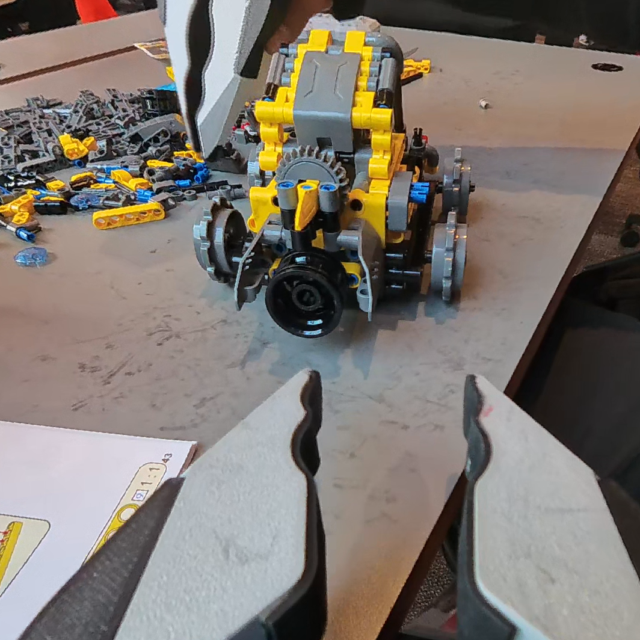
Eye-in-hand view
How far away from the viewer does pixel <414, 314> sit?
239 mm.

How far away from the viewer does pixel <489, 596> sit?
60 mm.

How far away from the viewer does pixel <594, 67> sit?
587 mm.

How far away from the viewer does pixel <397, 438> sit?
176 mm.

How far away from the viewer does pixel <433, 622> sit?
130 mm.

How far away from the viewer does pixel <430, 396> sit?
193 mm.

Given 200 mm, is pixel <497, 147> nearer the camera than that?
No.

